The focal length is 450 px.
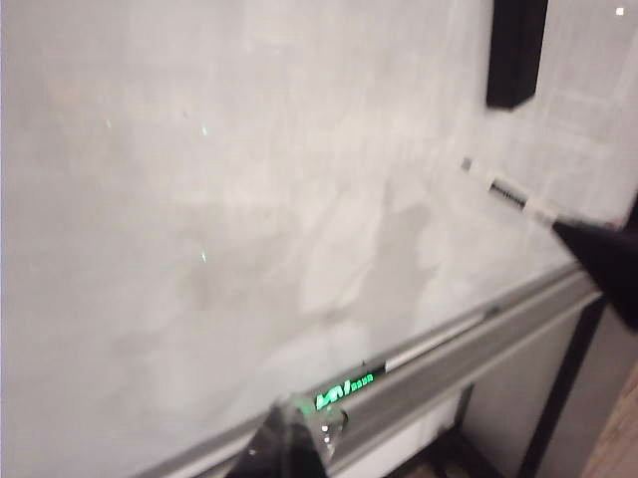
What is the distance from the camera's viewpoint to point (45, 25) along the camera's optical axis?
0.210m

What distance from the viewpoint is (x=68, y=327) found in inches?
11.11

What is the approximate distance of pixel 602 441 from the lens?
1.193m

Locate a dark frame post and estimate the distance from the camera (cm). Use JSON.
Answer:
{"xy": [563, 399], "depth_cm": 125.9}

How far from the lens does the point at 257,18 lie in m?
0.275

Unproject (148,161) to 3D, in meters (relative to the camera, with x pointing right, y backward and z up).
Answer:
(-0.106, -0.269, 0.046)

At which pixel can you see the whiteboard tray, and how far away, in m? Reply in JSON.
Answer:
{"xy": [469, 349], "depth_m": 0.653}

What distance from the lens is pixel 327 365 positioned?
49.2cm

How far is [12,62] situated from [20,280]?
116mm

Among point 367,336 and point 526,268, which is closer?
point 367,336

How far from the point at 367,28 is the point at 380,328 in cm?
32.7

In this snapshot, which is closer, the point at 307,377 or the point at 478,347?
the point at 307,377

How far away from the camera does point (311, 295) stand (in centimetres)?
42.1

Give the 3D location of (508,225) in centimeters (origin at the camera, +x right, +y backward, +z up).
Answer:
(25.4, -63.5, 2.0)

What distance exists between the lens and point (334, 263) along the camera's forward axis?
0.424m

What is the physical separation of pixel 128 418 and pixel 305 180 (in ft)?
0.741

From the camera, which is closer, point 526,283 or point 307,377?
point 307,377

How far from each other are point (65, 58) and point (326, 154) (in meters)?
0.188

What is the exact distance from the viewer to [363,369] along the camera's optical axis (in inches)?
21.26
